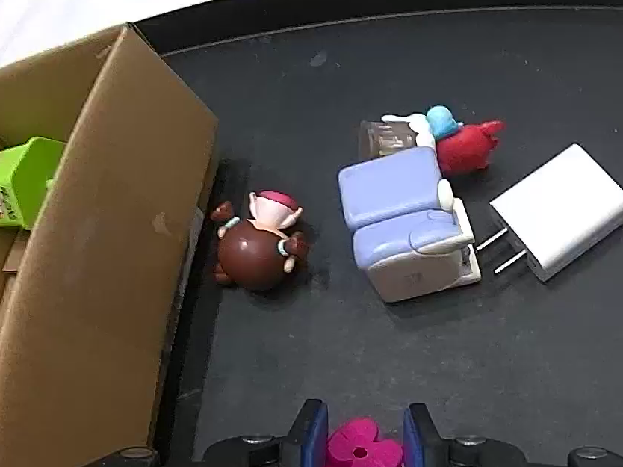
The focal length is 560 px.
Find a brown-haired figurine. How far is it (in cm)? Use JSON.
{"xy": [257, 255], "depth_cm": 23.7}
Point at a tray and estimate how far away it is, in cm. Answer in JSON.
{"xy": [609, 353], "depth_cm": 20.6}
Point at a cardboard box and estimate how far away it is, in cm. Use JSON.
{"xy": [61, 342], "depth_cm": 18.6}
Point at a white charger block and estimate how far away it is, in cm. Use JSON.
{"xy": [564, 207], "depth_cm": 21.3}
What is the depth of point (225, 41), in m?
0.34
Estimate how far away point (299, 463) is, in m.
0.10
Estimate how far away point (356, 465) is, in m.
0.13
